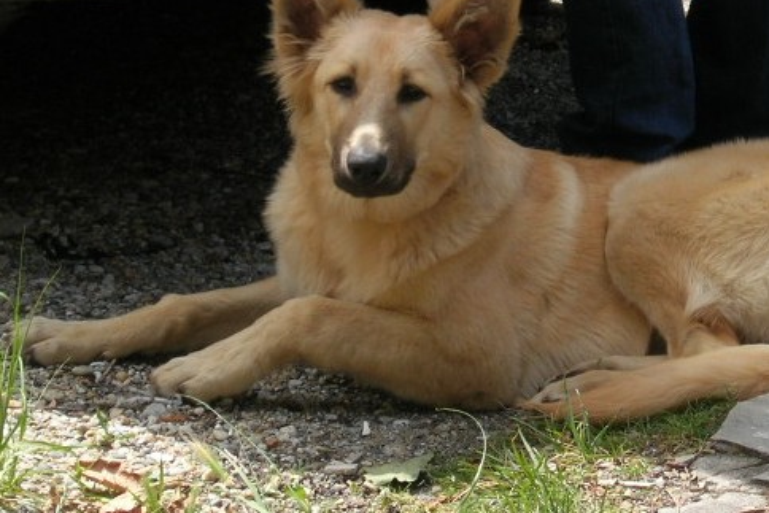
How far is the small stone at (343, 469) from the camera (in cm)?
329.9
